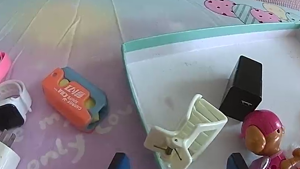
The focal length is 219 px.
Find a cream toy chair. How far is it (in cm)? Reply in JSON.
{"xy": [188, 134], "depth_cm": 14.3}
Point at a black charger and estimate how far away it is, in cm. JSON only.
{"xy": [243, 88], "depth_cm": 18.4}
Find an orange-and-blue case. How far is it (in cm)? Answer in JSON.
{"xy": [74, 99], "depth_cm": 18.0}
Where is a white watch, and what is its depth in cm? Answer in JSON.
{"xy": [7, 105], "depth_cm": 15.3}
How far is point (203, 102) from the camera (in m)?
0.164
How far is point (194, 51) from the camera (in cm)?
25.7
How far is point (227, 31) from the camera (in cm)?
25.5
